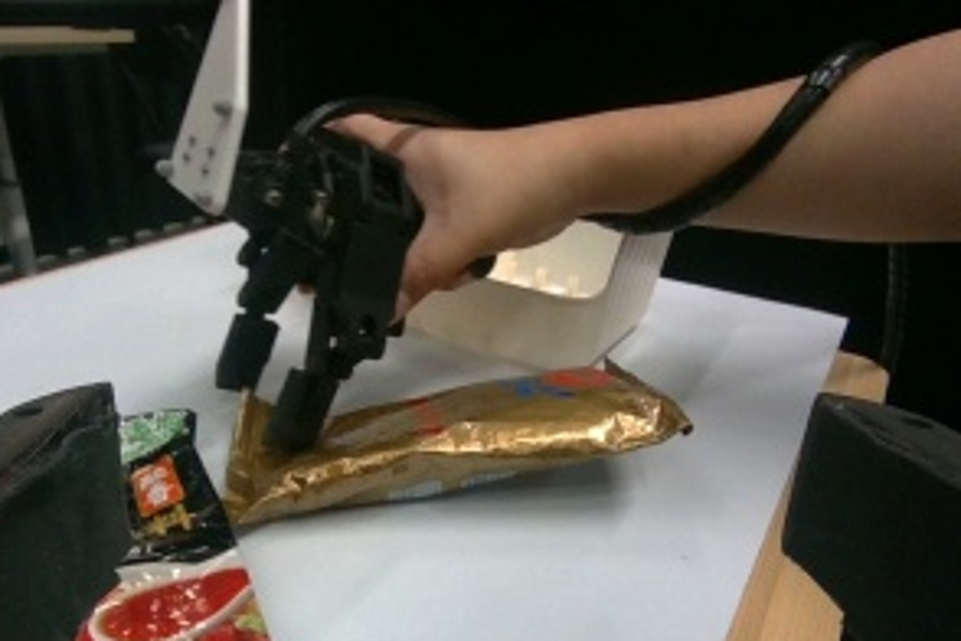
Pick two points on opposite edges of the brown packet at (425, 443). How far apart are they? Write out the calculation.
Actual span ≈ 19.3 cm
Opposite edges: (229, 459), (689, 423)
Span in the image = √((689 - 229)² + (459 - 423)²) = 461 px
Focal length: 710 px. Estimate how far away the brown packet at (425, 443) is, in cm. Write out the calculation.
Depth = focal length · actual span / span in the image = 710 · 19.3 / 461 = 29.7 cm
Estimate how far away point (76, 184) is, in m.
2.273
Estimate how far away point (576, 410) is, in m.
0.304
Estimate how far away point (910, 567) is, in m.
0.073
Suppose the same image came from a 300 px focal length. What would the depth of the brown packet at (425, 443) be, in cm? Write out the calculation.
Depth = focal length · actual span / span in the image = 300 · 19.3 / 461 = 12.6 cm
